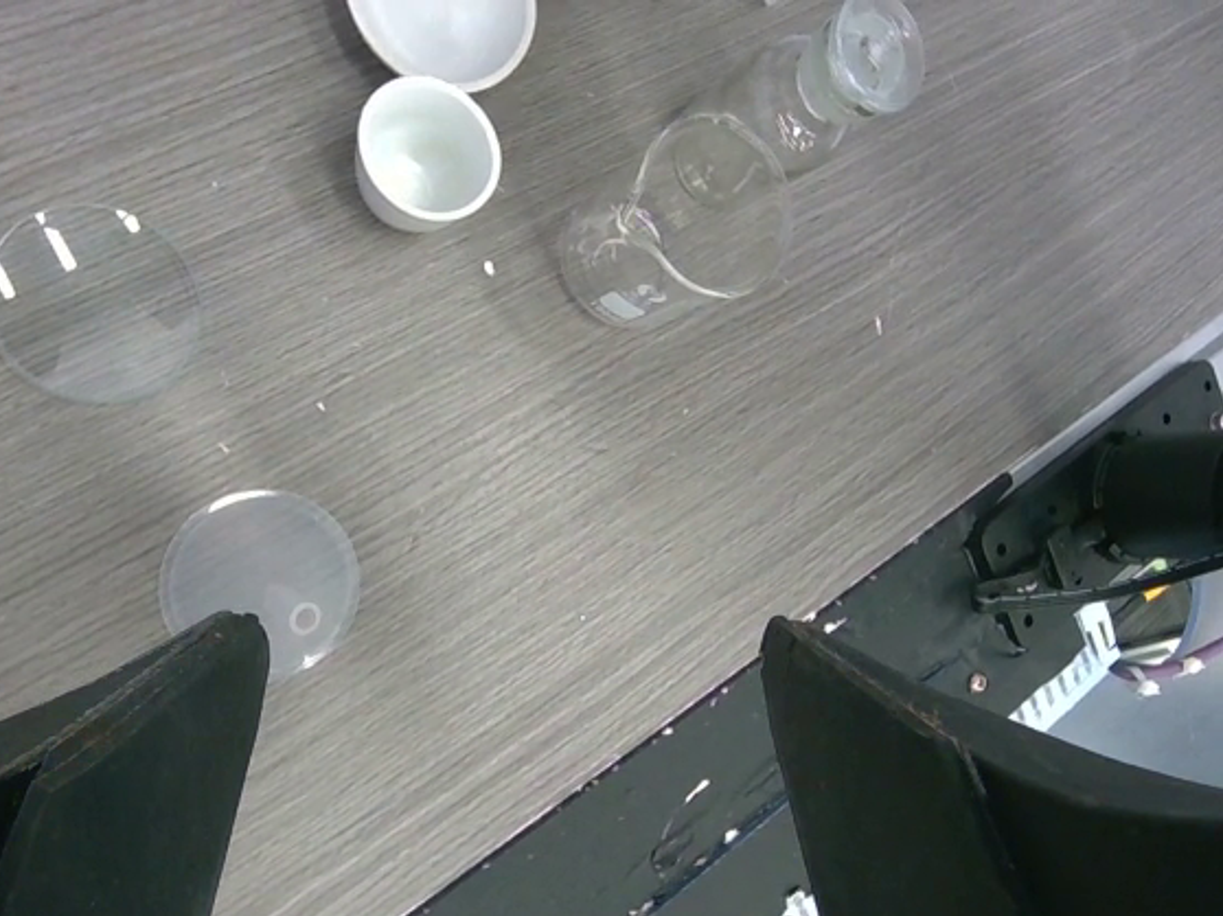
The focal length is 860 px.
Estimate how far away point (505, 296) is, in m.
0.32
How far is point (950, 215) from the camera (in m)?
0.40
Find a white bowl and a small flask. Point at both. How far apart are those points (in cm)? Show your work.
White bowl: pixel (470, 44), depth ≈ 29.5 cm
Small flask: pixel (816, 86), depth ≈ 27.7 cm
Offset in the image plane ≈ 11.6 cm
Depth offset = 29.5 − 27.7 = 1.8 cm
Total distance = √(offset in the image plane² + depth offset²) = √(11.6² + 1.8²) = 11.7 cm
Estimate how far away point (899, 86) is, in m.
0.27
